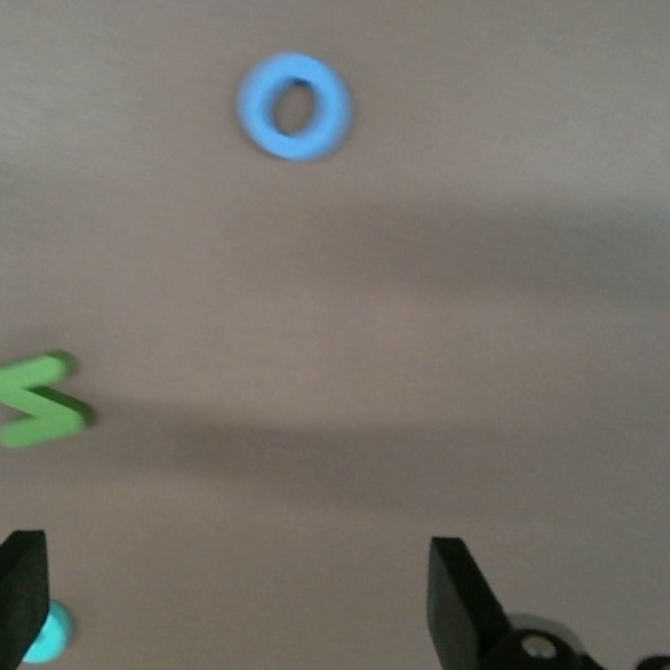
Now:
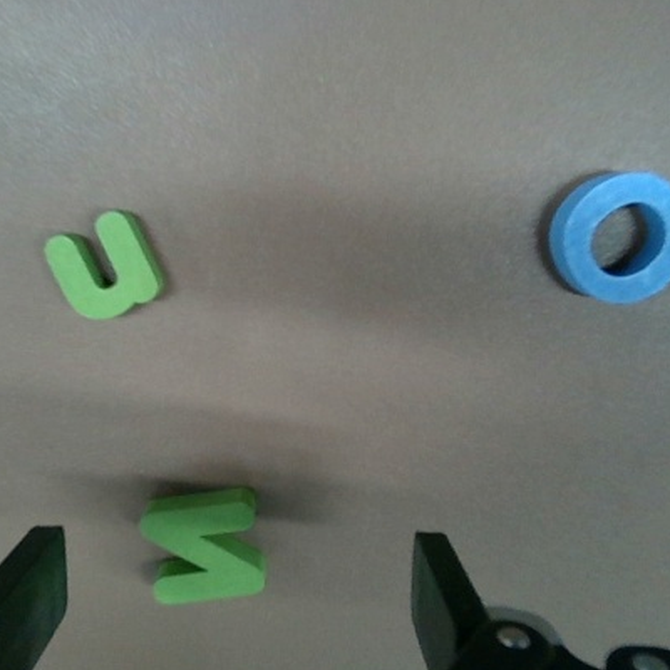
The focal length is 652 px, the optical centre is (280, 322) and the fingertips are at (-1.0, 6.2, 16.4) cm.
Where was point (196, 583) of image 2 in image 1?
[30, 428]
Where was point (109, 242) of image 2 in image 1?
out of view
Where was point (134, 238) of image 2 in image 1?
out of view
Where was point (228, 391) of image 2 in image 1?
[29, 273]
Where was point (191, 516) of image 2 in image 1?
[11, 371]
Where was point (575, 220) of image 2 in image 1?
[253, 95]
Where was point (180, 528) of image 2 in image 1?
[7, 383]
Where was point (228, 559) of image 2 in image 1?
[52, 406]
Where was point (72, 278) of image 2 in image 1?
out of view
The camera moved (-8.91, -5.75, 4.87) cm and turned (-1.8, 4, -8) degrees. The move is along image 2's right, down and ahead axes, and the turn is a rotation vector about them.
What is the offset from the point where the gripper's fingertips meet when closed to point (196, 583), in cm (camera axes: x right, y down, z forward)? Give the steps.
Same point in image 1: (30, 428)
Lens distortion: small
With the camera's turn undone = (30, 428) rotated by (1.8, -4, 8) degrees = (-34, 370)
Shift in x = -34 − 196 = -230 px
Pixels from centre = -34 − 280 = -314 px
Depth = (focal length × move right − pixels from centre × move ahead) ÷ shift = (652 × (-8.91) − (-314) × 4.87) ÷ (-230) = (-5809.32 − (-1529.18)) ÷ (-230) = -4280.14 ÷ (-230) = 18.6 cm
Right of the camera = (x − centre x) × depth ÷ focal length = (196 − 280) × 18.6 ÷ 652 = -2.4 cm
Down from the camera = (y − centre y) × depth ÷ focal length = (583 − 322) × 18.6 ÷ 652 = 7.4 cm
From the fingertips = (right, down, depth) − fingertips = (-2.4, 7.4, 18.6) − (-1.0, 6.2, 16.4) = (-1.4, 1.2, 2.2) cm
Between the fingers? no
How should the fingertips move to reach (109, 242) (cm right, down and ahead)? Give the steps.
Same point in image 1: out of view, so can't triangulate
Depth ≈ 16.0 cm
Right of the camera = (x − centre x) × depth ÷ focal length = (109 − 280) × 16.0 ÷ 652 = -4.2 cm
Down from the camera = (y − centre y) × depth ÷ focal length = (242 − 322) × 16.0 ÷ 652 = -2.0 cm
From the fingertips = (right, down, depth) − fingertips = (-4.2, -2.0, 16.0) − (-1.0, 6.2, 16.4) = (-3.2, -8.2, -0.4) cm
Between the fingers? no
